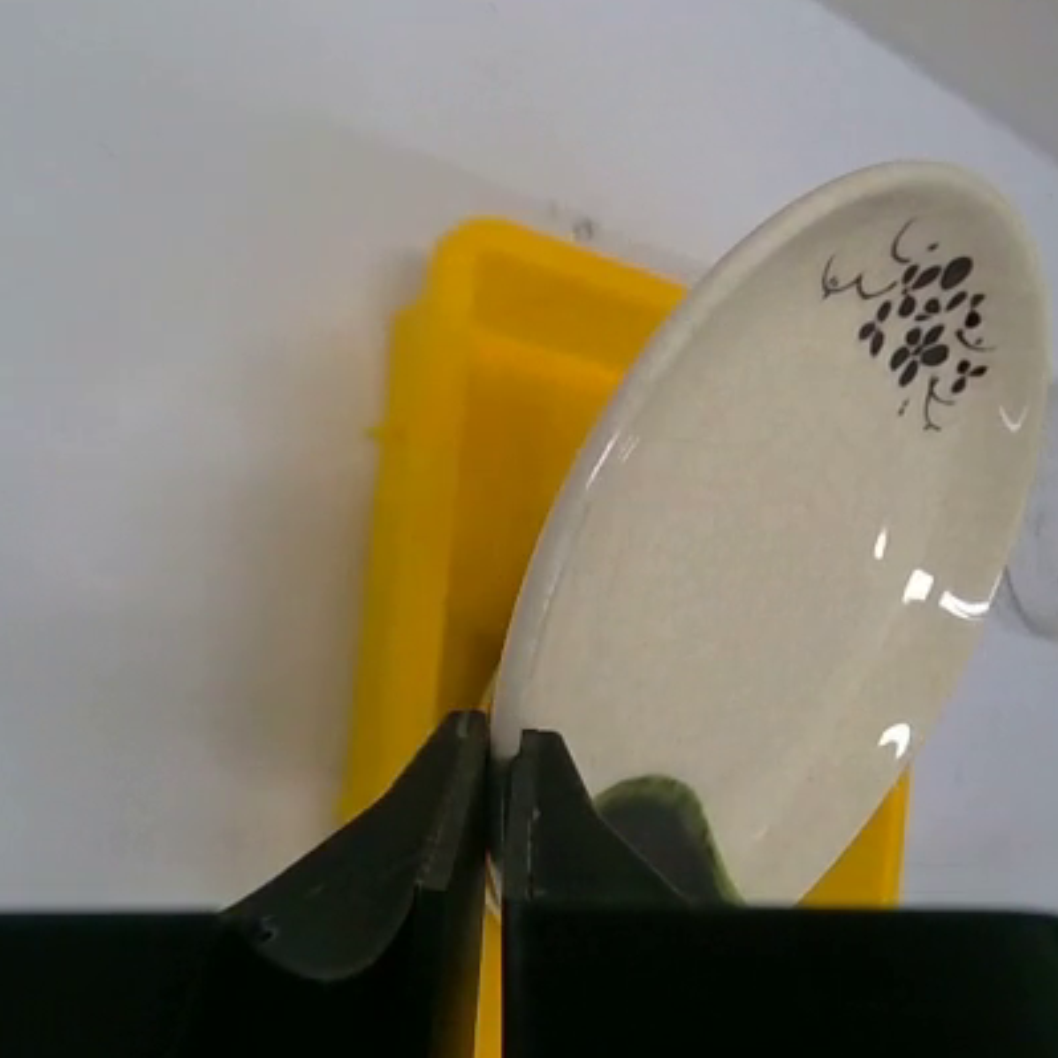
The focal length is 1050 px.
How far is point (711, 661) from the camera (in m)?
0.185
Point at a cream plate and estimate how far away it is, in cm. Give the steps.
Position in the image: (770, 558)
Edge pixels: (635, 796), (989, 189)
Apparent size = √((989 − 635)² + (796 − 189)²) = 703 px
Actual size ≈ 11.4 cm
Distance = focal length × actual size ÷ apparent size = 1050 × 11.4 ÷ 703 = 17.0 cm
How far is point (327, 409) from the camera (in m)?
0.345
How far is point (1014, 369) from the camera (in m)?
0.199
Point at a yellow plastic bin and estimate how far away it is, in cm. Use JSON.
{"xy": [523, 332], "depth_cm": 37.7}
